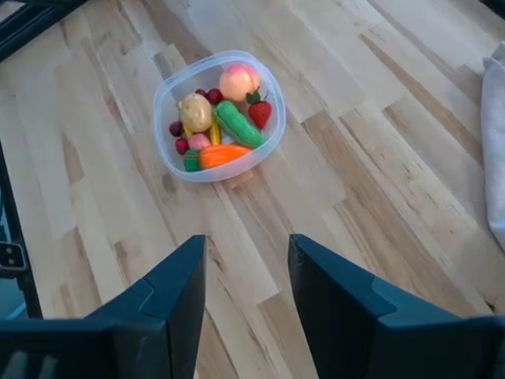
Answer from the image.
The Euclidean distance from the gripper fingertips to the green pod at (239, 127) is 13.9 inches.
